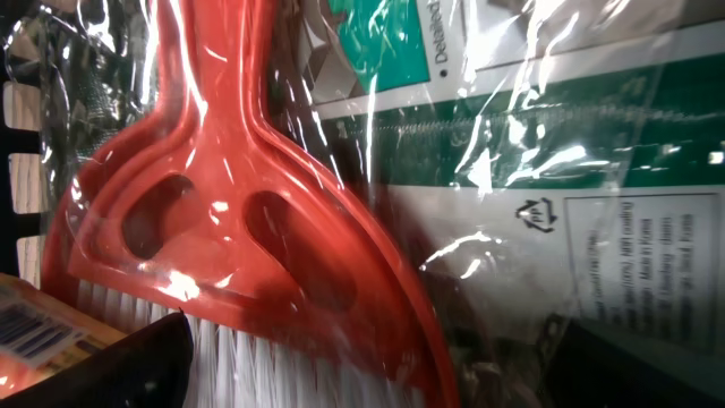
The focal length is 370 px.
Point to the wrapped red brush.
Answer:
(237, 227)

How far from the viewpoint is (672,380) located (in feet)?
0.205

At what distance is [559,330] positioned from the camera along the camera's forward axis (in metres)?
0.086

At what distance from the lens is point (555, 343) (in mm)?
89

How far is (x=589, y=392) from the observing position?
0.075 metres

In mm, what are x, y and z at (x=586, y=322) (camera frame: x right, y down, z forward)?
(49, 26, 82)

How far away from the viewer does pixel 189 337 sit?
96 mm

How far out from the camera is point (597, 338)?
77 millimetres

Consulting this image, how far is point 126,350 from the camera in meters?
0.071

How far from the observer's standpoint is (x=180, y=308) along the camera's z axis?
0.119 meters
